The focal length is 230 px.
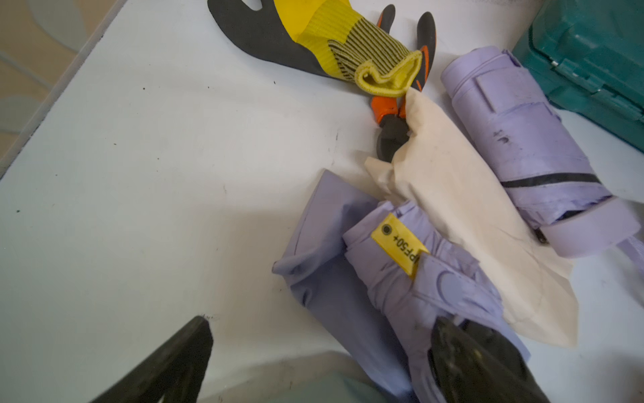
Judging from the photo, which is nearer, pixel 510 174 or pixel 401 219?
pixel 401 219

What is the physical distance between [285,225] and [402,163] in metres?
0.09

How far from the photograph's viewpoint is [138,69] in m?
0.19

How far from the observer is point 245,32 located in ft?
0.65

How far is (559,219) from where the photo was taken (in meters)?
0.15

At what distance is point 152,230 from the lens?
152mm

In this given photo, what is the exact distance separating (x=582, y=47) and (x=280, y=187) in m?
0.26

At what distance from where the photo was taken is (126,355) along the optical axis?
0.13m

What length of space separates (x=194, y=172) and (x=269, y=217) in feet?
0.22

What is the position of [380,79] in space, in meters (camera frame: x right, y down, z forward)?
(0.043, -0.083, 0.164)

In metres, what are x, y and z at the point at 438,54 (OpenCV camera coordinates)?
(0.119, -0.139, 0.228)

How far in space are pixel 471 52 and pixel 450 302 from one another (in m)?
0.18

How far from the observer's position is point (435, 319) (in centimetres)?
9.6

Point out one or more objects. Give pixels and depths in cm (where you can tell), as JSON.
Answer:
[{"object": "cream sleeve", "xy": [453, 210], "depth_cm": 13.5}, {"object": "lilac umbrella", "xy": [418, 278], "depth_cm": 10.3}, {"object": "flat lilac sleeve", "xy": [313, 252]}]

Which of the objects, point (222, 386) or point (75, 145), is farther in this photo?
point (75, 145)

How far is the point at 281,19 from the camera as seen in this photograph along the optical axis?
194 millimetres

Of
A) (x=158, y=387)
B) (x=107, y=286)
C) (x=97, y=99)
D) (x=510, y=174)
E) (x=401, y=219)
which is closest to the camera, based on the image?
(x=158, y=387)

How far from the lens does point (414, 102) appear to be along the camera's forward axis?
154 millimetres
